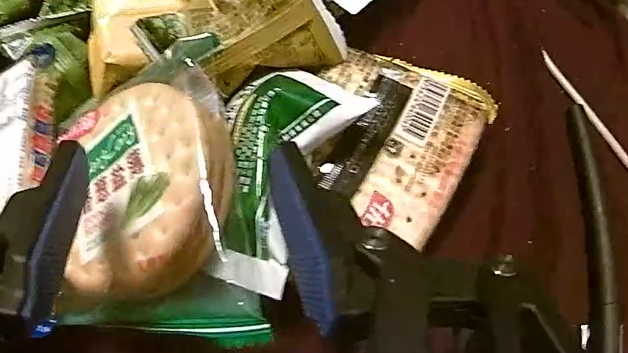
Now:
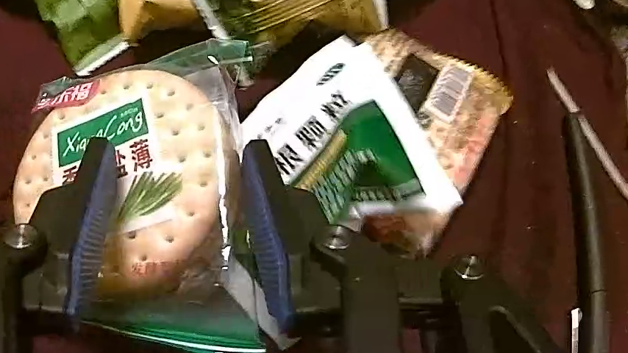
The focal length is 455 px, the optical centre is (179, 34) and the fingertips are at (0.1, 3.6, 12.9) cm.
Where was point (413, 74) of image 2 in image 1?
[382, 98]
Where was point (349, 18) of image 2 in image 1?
[300, 56]
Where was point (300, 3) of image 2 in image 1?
[242, 49]
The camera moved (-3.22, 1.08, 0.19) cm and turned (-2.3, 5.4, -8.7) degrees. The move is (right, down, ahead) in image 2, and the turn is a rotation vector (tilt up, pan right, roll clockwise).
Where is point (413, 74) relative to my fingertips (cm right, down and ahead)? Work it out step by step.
Same point in image 1: (382, 98)
Lens distortion: too large to triangulate
Depth by eye ≈ 14.7 cm
Right of the camera ≈ 8.4 cm
Down from the camera ≈ 1.5 cm
Offset = (right, down, depth) - fingertips = (8.4, 1.5, 14.7) - (0.1, 3.6, 12.9) = (8.3, -2.1, 1.8) cm
Would closing now pinch that exact spot? no
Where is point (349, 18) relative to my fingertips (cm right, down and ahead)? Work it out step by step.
Same point in image 1: (300, 56)
Lens distortion: small
Corrected for the turn = (300, 56) rotated by (2.3, -5.4, 8.7) degrees = (252, 52)
Disparity in x = 252 - 349 = -97 px
Pixels from centre = 252 - 179 = 73 px
Depth = (focal length · move right - pixels from centre · move ahead) / disparity = (455 · (-3.22) - 73 · 0.19) / (-97) = (-1465.1 - 13.87) / (-97) = -1478.97 / (-97) = 15.2 cm
Right of the camera ≈ 6.0 cm
Down from the camera ≈ -0.5 cm
Offset = (right, down, depth) - fingertips = (6.0, -0.5, 15.2) - (0.1, 3.6, 12.9) = (5.9, -4.1, 2.3) cm
Would closing now pinch that exact spot? no
